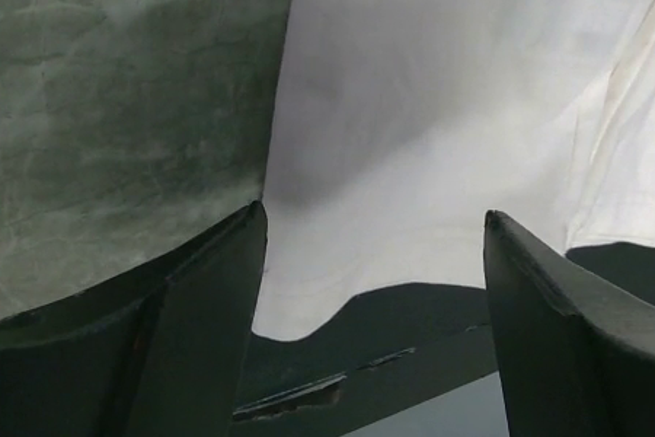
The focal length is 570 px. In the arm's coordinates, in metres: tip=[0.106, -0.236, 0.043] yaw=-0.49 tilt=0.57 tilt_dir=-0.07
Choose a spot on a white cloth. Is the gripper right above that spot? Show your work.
White cloth: pixel (514, 16)
Where the gripper would land: (323, 154)
Error right in the image ~ 0.068 m
Error up in the image ~ 0.030 m
Image right, in the arm's axes = (cos(yaw), sin(yaw)) = (cos(-0.49), sin(-0.49)) = (0.882, -0.471)
Image up, in the arm's axes = (-sin(yaw), cos(yaw)) = (0.471, 0.882)
Move = error right * image right + error up * image up = 0.068 * (0.882, -0.471) + 0.030 * (0.471, 0.882) = (0.074, -0.006) m
Target = tip + move = (0.106, -0.236) + (0.074, -0.006) = (0.180, -0.242) m
Distance to move = sqrt(0.074**2 + (-0.006)**2) = 0.074 m
Lined up (within 0.02 m)? 0.074 >= 0.02, so no
